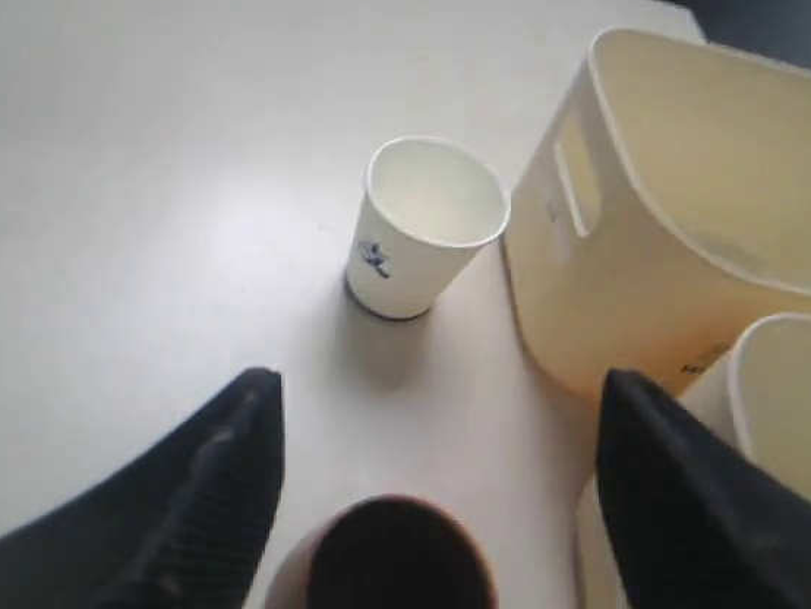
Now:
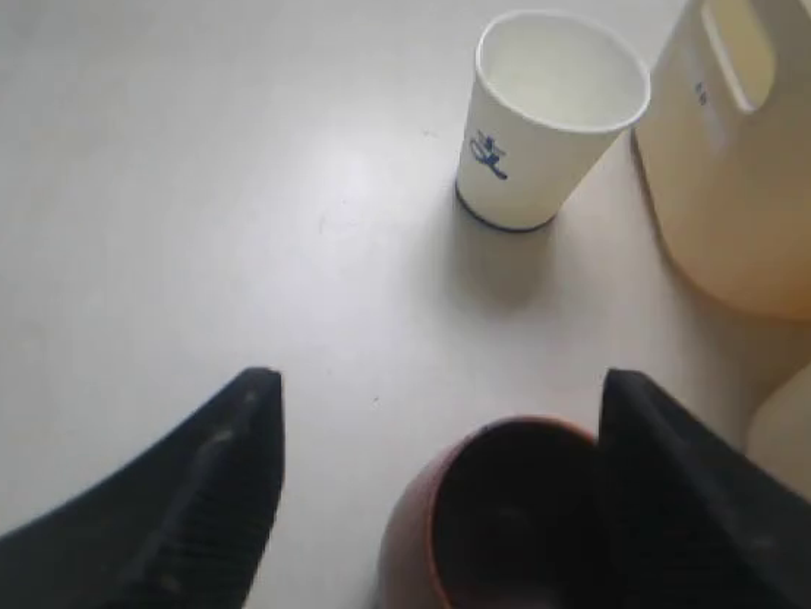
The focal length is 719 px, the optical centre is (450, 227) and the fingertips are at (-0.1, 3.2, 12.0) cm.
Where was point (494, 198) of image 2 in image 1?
[378, 292]
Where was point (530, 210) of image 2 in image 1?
[409, 303]
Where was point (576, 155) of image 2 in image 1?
[447, 264]
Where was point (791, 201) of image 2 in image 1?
[614, 310]
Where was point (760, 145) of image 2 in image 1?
[592, 264]
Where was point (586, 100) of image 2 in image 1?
[457, 217]
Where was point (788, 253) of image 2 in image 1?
[614, 351]
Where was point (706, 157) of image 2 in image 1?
[554, 266]
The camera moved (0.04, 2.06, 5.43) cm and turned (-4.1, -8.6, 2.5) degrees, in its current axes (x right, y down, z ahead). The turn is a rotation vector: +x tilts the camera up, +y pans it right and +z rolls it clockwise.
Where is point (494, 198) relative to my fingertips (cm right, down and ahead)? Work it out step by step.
In image 1: (378, 292)
Lens distortion: small
Without the rotation = (378, 292) rotated by (4.1, 8.6, -2.5) degrees = (488, 241)
Disparity in y = 241 − 198 = 43 px
Pixels from centre = 241 − 227 = 14 px
Depth = (focal length × move down − pixels from centre × move ahead) ÷ disparity = (719 × 2.06 − 14 × 5.43) ÷ 43 = (1481.14 − 76.02) ÷ 43 = 1405.12 ÷ 43 = 32.7 cm
Right of the camera = (x − centre x) × depth ÷ focal length = (494 − 450) × 32.7 ÷ 719 = 2.0 cm
Down from the camera = (y − centre y) × depth ÷ focal length = (198 − 227) × 32.7 ÷ 719 = -1.3 cm
Offset = (right, down, depth) − fingertips = (2.0, -1.3, 32.7) − (-0.1, 3.2, 12.0) = (2.1, -4.5, 20.7) cm
Would the fingertips close on that exact spot? no
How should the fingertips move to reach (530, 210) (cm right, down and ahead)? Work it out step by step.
In image 1: (409, 303)
Lens distortion: small
Without the rotation = (409, 303) rotated by (4.1, 8.6, -2.5) degrees = (519, 251)
Disparity in y = 251 − 210 = 41 px
Pixels from centre = 251 − 227 = 24 px
Depth = (focal length × move down − pixels from centre × move ahead) ÷ disparity = (719 × 2.06 − 24 × 5.43) ÷ 41 = (1481.14 − 130.32) ÷ 41 = 1350.82 ÷ 41 = 32.9 cm
Right of the camera = (x − centre x) × depth ÷ focal length = (530 − 450) × 32.9 ÷ 719 = 3.7 cm
Down from the camera = (y − centre y) × depth ÷ focal length = (210 − 227) × 32.9 ÷ 719 = -0.8 cm
Offset = (right, down, depth) − fingertips = (3.7, -0.8, 32.9) − (-0.1, 3.2, 12.0) = (3.8, -4.0, 20.9) cm
Would the fingertips close on that exact spot? no
